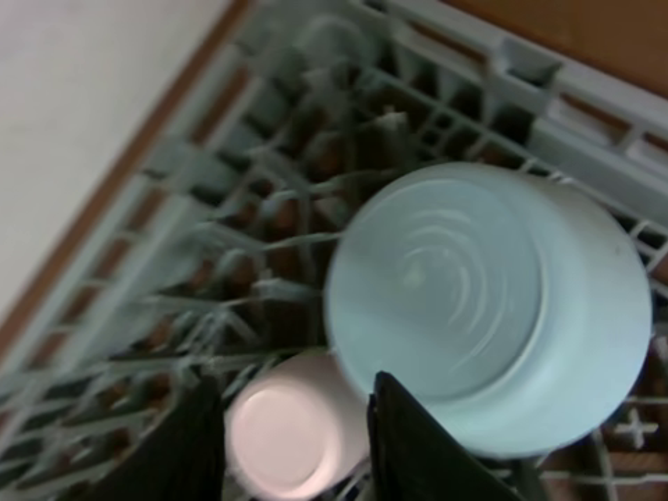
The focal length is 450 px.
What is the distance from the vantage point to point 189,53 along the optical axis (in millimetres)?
390

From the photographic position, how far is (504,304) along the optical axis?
0.149 meters

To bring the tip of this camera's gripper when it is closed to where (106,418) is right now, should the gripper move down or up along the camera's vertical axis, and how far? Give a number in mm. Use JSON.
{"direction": "down", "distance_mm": 92}

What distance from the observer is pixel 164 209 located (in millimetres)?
296

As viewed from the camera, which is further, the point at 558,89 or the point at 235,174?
the point at 235,174

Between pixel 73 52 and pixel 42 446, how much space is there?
31.3cm

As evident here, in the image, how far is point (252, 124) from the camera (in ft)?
1.027

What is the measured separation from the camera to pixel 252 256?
326mm

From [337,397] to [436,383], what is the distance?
0.066m

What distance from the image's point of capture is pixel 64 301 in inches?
10.84

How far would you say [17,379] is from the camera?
0.923 ft

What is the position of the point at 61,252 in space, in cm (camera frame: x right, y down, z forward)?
(-25.7, 0.2, 40.2)

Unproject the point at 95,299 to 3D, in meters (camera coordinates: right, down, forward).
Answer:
(-0.166, 0.034, 0.298)

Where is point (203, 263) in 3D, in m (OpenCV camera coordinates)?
(-0.102, 0.010, 0.345)

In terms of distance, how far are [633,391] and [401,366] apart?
172mm

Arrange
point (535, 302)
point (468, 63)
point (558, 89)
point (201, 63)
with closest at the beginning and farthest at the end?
point (535, 302)
point (558, 89)
point (468, 63)
point (201, 63)

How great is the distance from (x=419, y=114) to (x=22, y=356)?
0.309 metres

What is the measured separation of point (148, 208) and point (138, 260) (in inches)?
1.57

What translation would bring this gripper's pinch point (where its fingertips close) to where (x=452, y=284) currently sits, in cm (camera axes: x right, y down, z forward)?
(4.9, -2.3, 6.2)

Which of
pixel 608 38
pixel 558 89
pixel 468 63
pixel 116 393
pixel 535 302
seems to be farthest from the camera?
pixel 116 393

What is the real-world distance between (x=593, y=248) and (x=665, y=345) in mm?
141

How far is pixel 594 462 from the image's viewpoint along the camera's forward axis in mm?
248

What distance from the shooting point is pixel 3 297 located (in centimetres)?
39.5

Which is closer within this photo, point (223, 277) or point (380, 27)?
point (380, 27)

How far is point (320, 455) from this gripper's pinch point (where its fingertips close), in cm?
11.5

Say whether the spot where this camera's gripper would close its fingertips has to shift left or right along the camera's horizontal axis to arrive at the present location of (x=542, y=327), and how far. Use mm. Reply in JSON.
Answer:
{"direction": "right", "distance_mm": 72}

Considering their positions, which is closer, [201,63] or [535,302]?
[535,302]
